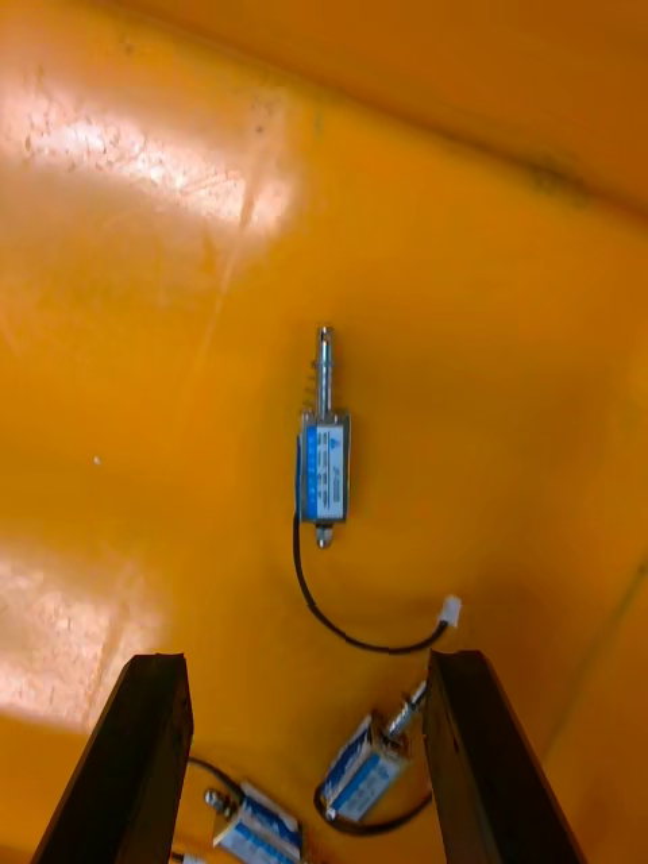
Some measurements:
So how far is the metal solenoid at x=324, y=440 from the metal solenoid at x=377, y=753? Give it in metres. about 0.100 m
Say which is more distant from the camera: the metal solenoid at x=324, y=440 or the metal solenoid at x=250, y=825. the metal solenoid at x=250, y=825
